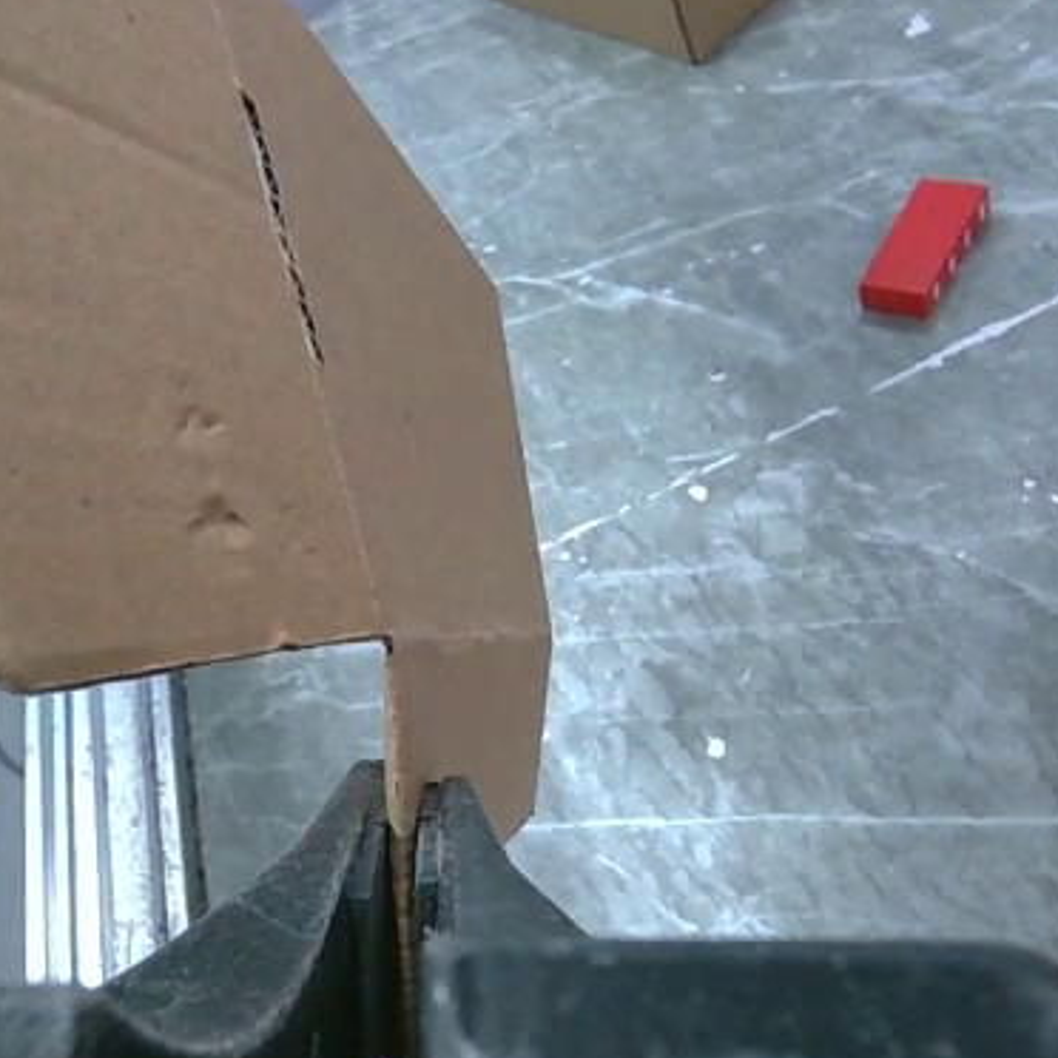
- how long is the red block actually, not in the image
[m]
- 0.061 m
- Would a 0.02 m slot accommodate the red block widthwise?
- no
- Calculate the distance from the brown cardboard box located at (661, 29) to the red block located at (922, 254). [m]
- 0.219 m
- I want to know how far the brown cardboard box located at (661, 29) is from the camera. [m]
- 0.567 m
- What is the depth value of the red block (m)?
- 0.442 m
